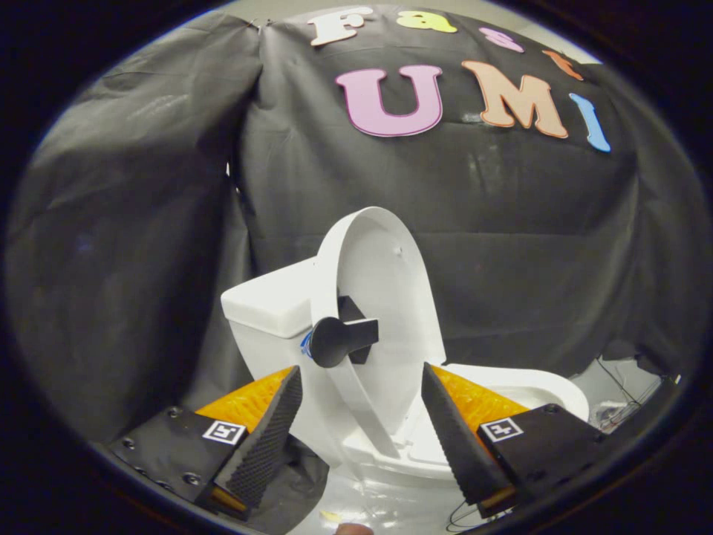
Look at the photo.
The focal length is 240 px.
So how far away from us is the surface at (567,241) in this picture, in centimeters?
about 56.4 cm

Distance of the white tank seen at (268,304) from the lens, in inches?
about 9.3 in

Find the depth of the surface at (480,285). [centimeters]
about 65.1 cm

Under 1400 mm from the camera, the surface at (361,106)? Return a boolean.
true

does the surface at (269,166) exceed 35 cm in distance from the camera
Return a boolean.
true

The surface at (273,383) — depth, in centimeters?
about 11.7 cm

